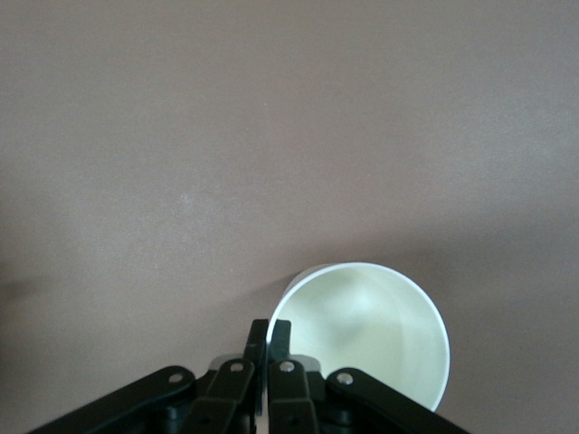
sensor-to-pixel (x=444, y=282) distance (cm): 22.2
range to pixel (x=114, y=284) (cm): 22.7
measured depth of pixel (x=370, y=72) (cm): 23.1
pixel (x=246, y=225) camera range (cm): 22.7
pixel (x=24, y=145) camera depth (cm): 23.3
